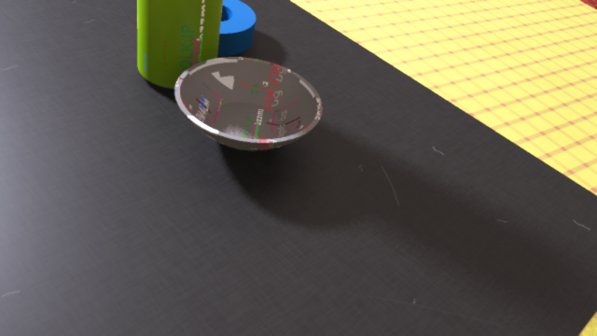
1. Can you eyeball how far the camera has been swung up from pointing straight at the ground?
50°
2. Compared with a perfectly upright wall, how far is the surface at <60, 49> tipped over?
90°
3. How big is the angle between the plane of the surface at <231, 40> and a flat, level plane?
90°
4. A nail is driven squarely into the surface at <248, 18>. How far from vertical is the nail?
0°
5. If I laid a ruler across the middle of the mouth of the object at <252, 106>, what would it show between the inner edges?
8 cm
